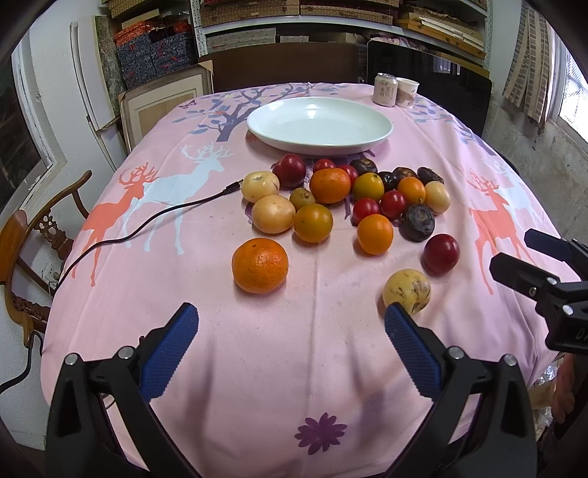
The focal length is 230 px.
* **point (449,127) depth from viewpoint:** 0.404 metres
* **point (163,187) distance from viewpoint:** 0.291 metres
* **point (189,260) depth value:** 0.214 metres
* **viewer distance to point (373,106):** 0.492 metres
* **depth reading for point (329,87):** 0.581 metres
